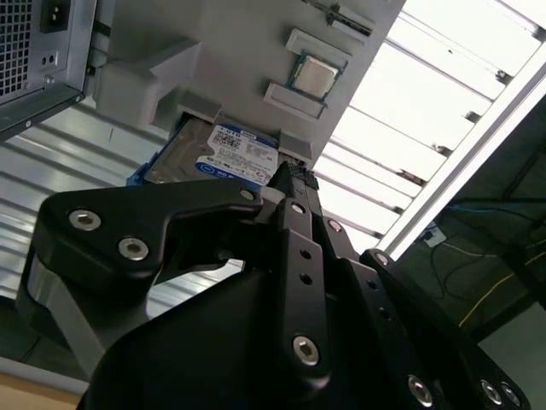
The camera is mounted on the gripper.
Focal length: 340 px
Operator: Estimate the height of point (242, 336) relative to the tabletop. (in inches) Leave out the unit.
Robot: 11.1
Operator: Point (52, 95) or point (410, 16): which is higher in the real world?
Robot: point (52, 95)
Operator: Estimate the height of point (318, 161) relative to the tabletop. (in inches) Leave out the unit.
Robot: 0.0
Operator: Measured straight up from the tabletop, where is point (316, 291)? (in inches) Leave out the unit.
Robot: 10.6
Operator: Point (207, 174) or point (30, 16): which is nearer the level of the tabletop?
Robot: point (30, 16)
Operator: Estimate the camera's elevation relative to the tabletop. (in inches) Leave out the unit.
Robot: 12.8
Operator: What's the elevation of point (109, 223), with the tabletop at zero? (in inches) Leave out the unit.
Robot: 10.5
